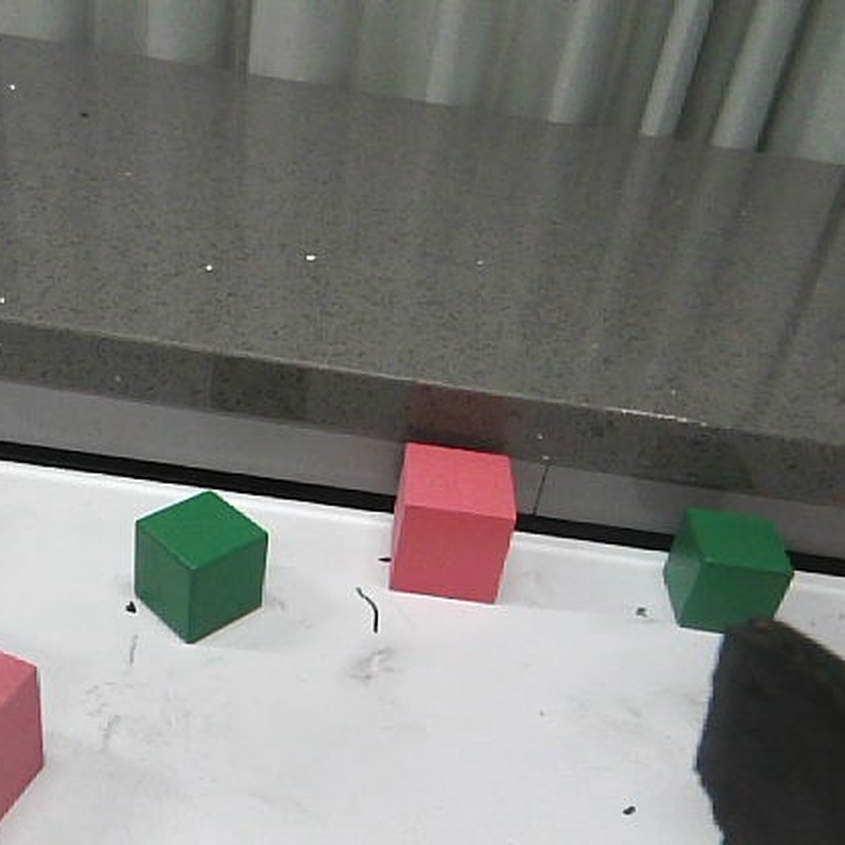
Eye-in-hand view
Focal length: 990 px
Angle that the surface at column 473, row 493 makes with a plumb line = 90 deg
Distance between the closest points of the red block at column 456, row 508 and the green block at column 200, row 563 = 7.0 centimetres
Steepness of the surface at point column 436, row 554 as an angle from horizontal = 88 deg
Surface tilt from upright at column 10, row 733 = 1 deg
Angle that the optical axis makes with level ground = 31 deg
